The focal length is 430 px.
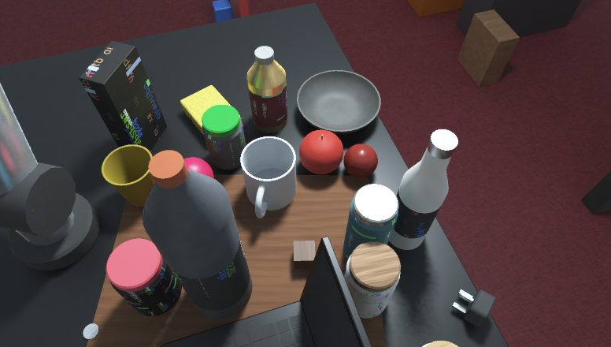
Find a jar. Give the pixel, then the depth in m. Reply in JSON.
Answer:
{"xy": [143, 277], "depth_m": 0.523}

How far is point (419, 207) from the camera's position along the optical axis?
56.1cm

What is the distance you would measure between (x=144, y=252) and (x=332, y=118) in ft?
1.376

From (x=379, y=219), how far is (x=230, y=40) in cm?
59.2

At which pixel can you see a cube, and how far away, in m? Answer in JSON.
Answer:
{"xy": [304, 254], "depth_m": 0.627}

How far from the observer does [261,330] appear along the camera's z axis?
1.916 ft

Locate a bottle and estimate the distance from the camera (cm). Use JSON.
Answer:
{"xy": [197, 236], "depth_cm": 41.0}

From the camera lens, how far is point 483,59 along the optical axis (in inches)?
75.90

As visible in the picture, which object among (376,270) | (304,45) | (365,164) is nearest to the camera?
(376,270)

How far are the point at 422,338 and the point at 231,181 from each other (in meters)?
0.381

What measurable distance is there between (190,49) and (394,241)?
0.589m

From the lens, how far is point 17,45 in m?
2.167

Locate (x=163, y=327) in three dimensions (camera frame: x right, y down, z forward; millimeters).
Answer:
(-197, 213, 598)

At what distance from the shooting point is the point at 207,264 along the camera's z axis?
453mm

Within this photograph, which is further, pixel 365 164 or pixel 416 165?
pixel 365 164

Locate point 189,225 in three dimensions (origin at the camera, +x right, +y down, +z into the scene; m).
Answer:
(-0.108, 0.049, 0.403)

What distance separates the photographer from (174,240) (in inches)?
16.08

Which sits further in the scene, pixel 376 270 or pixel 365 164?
pixel 365 164

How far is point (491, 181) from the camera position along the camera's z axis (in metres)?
1.718

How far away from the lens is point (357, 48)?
7.084 ft
